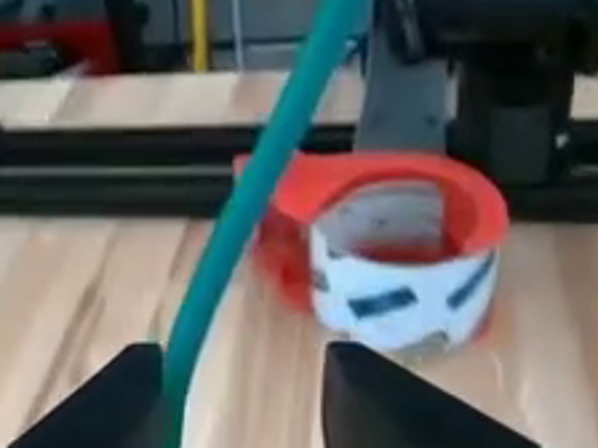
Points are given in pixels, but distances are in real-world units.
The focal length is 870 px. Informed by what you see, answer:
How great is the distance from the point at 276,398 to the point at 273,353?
0.03 meters

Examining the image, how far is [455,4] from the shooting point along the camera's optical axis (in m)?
0.41

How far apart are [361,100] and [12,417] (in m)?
0.32

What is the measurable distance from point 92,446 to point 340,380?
0.03 metres

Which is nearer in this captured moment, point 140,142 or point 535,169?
point 535,169

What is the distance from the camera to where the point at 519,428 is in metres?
0.37

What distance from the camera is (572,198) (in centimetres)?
46.9

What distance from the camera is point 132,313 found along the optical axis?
439 millimetres

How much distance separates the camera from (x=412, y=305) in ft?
1.26

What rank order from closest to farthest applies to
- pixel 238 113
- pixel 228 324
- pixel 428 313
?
pixel 428 313
pixel 228 324
pixel 238 113

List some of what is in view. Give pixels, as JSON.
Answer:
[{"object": "red-and-white tape roll", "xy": [388, 249]}, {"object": "loose strand", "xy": [212, 289]}]

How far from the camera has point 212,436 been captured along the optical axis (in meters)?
0.37

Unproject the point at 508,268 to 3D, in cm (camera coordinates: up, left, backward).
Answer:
(-2.2, -10.1, -45.1)

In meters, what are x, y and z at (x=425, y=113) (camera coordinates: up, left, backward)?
(0.065, -0.072, -0.531)

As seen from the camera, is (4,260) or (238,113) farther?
(238,113)

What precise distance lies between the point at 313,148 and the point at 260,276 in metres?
0.12

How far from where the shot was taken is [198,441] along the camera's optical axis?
1.213ft

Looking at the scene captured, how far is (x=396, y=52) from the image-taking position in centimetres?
59.4
